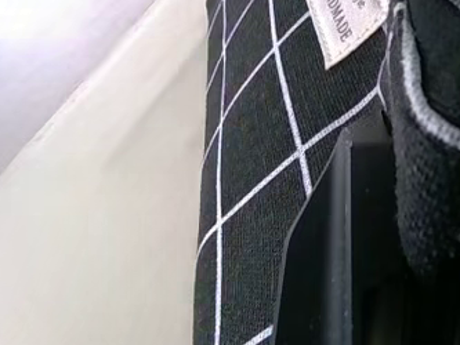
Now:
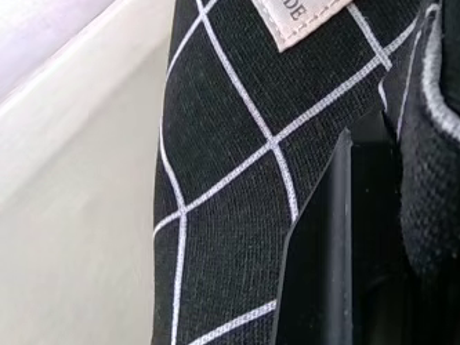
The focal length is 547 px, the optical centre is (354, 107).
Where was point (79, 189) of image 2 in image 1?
[179, 129]
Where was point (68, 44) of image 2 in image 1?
[156, 2]
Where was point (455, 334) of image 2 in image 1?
on the gripper
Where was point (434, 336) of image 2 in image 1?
on the gripper
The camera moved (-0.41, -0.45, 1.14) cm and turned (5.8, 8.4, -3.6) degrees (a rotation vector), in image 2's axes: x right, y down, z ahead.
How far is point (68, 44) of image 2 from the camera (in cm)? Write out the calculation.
Same point in image 1: (156, 2)
Lens distortion: small
With the camera's turn undone = (156, 2) rotated by (-5.8, -8.4, 3.6) degrees = (69, 38)
Shift in y = 38 - 44 = -6 px, too small to triangulate
Depth by eye: about 26.0 cm
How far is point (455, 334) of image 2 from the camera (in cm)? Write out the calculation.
Same point in image 1: it moves with the camera, so can't triangulate
Depth by eye: about 6.3 cm
